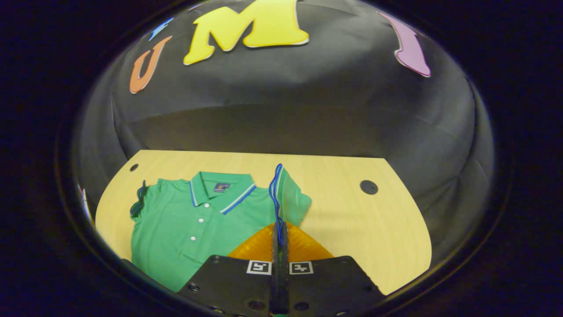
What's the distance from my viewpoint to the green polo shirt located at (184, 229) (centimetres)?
19.7 cm

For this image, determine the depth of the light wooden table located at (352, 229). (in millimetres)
218 mm

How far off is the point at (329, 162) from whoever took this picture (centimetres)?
40.9 cm

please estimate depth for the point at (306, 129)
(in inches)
14.4 in

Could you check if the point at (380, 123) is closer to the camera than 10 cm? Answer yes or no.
no

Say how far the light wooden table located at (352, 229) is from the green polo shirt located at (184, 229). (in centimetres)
32.5 cm

